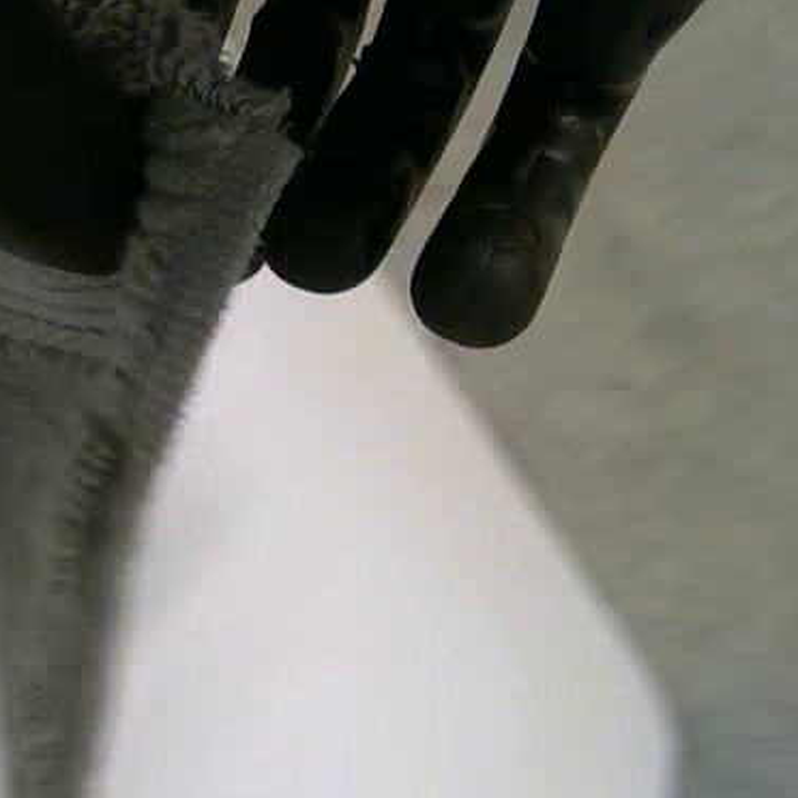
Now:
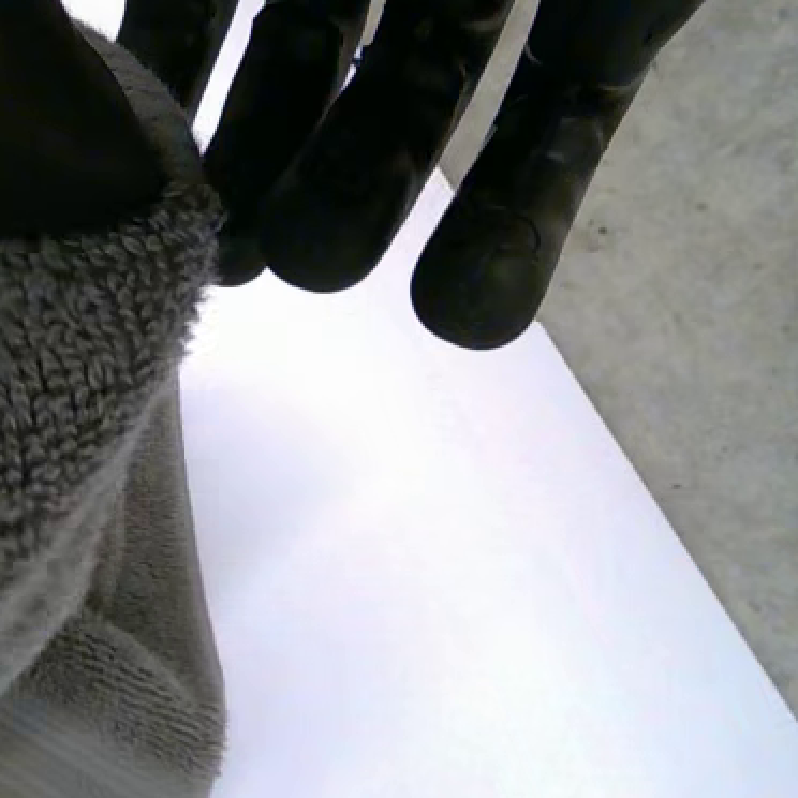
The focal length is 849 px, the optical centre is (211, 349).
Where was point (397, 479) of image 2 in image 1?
[264, 412]
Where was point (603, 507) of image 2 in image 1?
[450, 444]
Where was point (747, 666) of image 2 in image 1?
[578, 584]
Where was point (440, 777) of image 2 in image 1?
[321, 687]
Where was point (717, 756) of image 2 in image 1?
[558, 662]
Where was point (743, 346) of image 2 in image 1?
[564, 290]
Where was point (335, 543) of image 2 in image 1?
[209, 470]
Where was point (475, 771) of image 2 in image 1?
[352, 680]
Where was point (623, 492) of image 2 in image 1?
[465, 432]
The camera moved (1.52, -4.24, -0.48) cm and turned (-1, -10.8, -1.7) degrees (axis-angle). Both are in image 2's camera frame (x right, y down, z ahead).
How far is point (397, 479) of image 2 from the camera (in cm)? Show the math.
Same point in image 1: (264, 412)
Lens distortion: small
Corrected for the turn = (264, 412) rotated by (1, 10.8, 1.7) degrees = (427, 403)
Shift in y = 403 - 479 = -76 px
Pixels from centre = 403 - 349 = 54 px
Depth = (focal length · move down - pixels from centre · move ahead) / shift = (849 · (-4.24) - 54 · (-0.48)) / (-76) = (-3599.76 - (-25.92)) / (-76) = -3573.84 / (-76) = 47.0 cm
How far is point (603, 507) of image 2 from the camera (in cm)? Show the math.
Same point in image 1: (450, 444)
Lens distortion: small
Corrected for the turn = (450, 444) rotated by (1, 10.8, 1.7) degrees = (631, 446)
Shift in y = 446 - 507 = -61 px
Pixels from centre = 446 - 349 = 97 px
Depth = (focal length · move down - pixels from centre · move ahead) / shift = (849 · (-4.24) - 97 · (-0.48)) / (-61) = (-3599.76 - (-46.56)) / (-61) = -3553.2 / (-61) = 58.2 cm
